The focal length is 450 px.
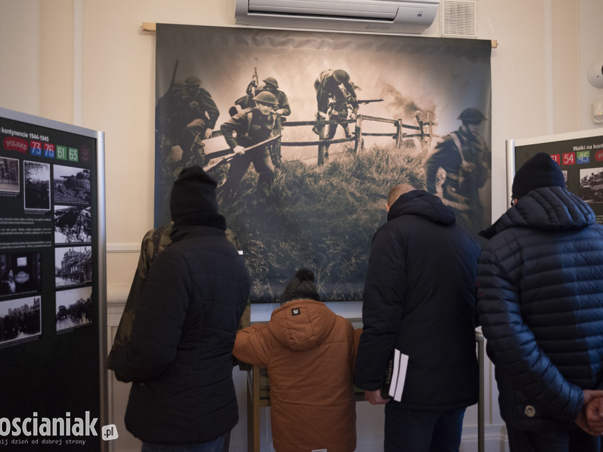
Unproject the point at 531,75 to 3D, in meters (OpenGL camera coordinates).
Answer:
(1.57, 1.02, -3.03)

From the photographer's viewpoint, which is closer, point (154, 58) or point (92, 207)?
point (92, 207)

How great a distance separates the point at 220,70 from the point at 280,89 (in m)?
0.37

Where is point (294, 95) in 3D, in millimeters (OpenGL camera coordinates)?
(-44, 811, -2821)

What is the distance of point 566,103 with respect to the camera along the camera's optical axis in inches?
120

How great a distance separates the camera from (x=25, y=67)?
8.60ft

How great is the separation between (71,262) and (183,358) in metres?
0.97

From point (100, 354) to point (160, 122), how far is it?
1325 mm

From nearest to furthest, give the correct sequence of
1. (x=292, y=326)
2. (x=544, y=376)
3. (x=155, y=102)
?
(x=544, y=376) < (x=292, y=326) < (x=155, y=102)

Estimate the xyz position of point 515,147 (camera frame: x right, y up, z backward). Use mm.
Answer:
(1273, 465, -2658)

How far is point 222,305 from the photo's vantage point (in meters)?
1.52

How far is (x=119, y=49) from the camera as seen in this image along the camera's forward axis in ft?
9.02

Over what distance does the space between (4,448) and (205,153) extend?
1.70m

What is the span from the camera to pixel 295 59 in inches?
111

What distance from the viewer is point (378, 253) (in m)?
1.77

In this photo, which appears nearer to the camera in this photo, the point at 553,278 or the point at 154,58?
the point at 553,278

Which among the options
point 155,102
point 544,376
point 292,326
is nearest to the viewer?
point 544,376

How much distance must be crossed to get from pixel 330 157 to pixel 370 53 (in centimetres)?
72

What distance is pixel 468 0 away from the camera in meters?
2.96

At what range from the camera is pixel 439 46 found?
2.92 m

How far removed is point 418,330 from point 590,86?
2.43 metres

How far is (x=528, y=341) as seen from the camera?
4.47 feet

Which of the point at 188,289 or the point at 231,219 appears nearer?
the point at 188,289
